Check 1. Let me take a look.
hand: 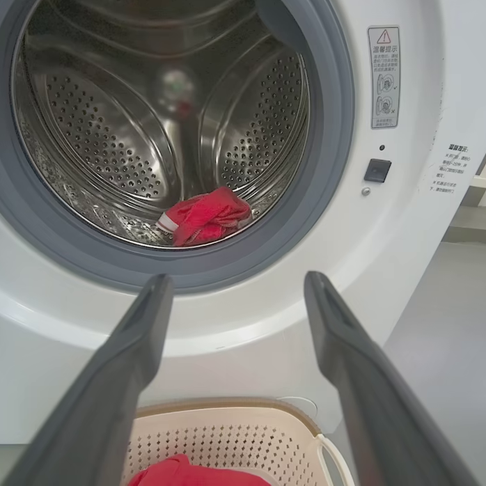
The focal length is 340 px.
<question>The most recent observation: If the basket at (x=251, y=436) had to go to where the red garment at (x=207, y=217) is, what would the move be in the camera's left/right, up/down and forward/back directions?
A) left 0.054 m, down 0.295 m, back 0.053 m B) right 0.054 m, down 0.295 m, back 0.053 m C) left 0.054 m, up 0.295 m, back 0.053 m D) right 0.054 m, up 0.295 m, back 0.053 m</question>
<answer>C</answer>
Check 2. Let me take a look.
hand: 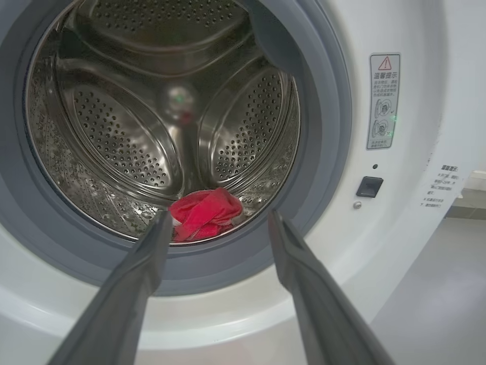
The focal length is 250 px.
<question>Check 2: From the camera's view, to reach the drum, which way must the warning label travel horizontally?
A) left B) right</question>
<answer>A</answer>
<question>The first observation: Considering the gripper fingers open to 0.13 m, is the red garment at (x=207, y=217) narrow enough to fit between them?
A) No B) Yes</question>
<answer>B</answer>
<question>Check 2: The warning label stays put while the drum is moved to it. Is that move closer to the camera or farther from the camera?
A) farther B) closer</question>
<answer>B</answer>
